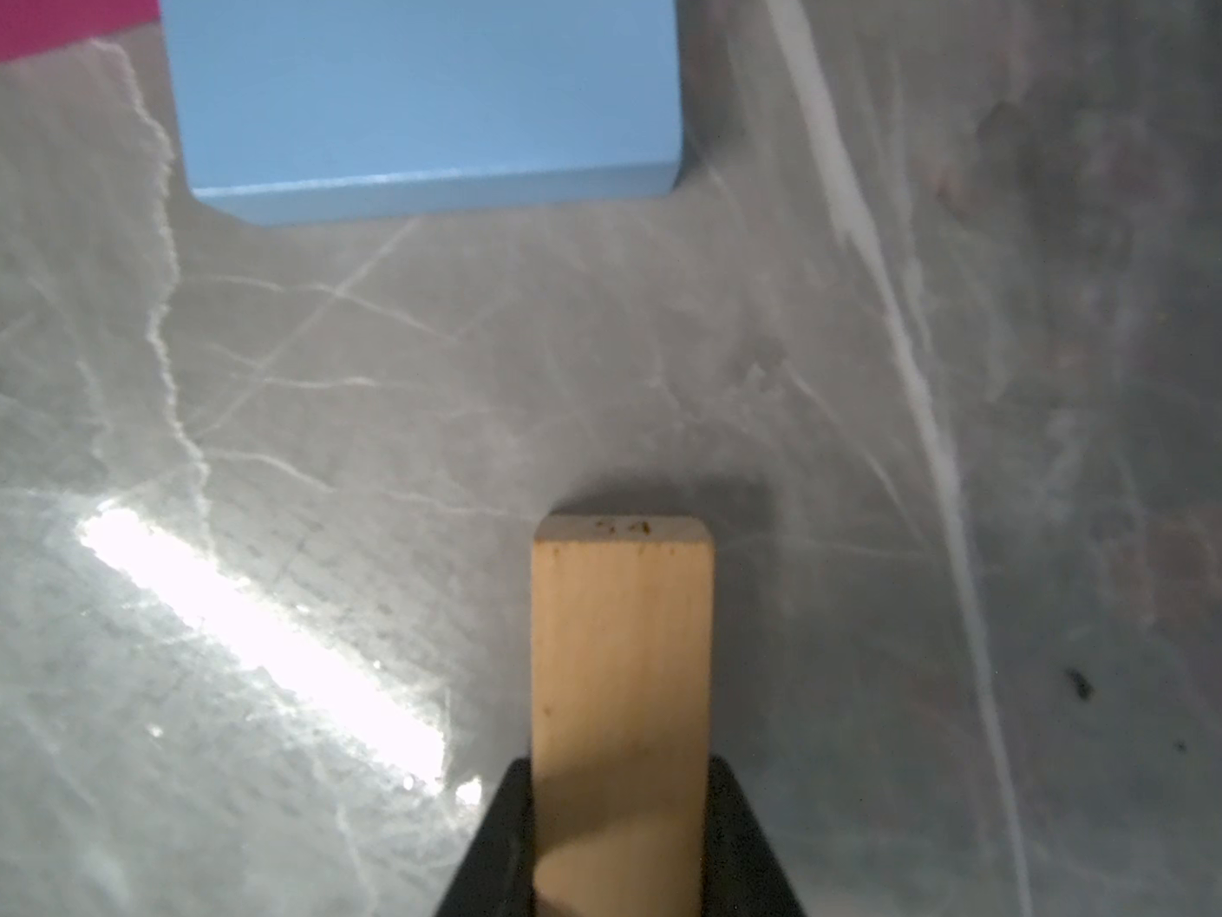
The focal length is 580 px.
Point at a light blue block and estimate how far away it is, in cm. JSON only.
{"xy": [393, 84], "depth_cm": 6.9}
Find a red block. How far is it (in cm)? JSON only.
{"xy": [5, 4], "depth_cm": 7.2}
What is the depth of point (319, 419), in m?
0.089
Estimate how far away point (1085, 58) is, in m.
0.085
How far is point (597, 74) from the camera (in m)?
0.069
